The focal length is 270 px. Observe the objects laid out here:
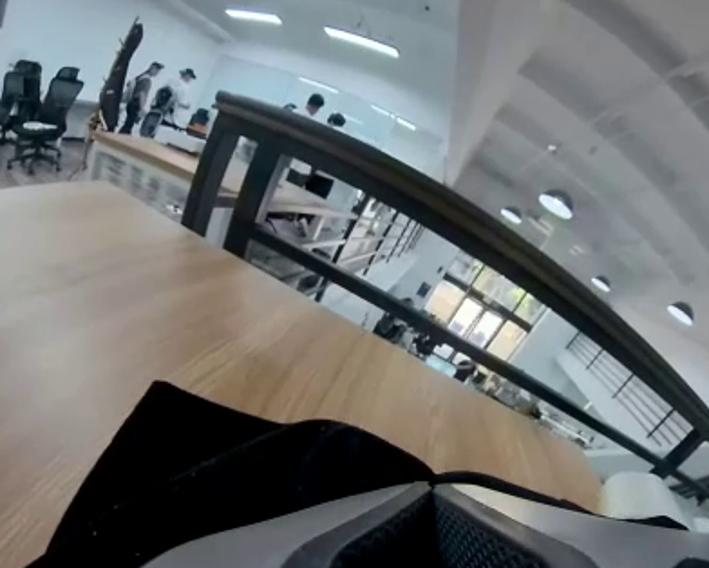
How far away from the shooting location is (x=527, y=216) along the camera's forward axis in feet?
17.56

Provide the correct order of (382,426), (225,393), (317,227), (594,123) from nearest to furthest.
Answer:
(225,393)
(382,426)
(317,227)
(594,123)

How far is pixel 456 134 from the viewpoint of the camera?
328.4cm

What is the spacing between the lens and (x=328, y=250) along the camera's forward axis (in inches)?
71.88

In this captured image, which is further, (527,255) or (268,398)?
(527,255)

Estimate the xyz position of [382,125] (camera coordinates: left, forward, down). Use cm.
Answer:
(-36.4, 453.0, -268.2)

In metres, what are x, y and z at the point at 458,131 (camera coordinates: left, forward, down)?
(-1.187, 3.198, -1.974)

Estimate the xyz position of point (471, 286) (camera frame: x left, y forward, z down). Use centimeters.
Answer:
(-276.6, 624.3, -1.0)

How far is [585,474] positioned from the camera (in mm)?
280

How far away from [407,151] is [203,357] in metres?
5.07

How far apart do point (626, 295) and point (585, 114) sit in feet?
14.68

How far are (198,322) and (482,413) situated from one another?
39.0 centimetres

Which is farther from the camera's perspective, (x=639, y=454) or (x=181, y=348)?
(x=639, y=454)

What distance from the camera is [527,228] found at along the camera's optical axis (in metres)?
5.48

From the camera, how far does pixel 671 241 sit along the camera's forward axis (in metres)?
2.85

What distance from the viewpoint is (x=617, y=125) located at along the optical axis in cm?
246.4

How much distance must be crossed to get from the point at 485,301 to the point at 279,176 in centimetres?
650.9

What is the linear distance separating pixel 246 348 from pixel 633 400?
6.45 m

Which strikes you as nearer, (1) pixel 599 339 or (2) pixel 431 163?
(1) pixel 599 339

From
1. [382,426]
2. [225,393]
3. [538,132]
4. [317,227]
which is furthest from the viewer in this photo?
[538,132]

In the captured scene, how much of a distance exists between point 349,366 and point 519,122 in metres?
5.26

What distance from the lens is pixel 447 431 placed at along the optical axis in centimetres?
28.1

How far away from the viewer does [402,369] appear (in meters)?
0.37
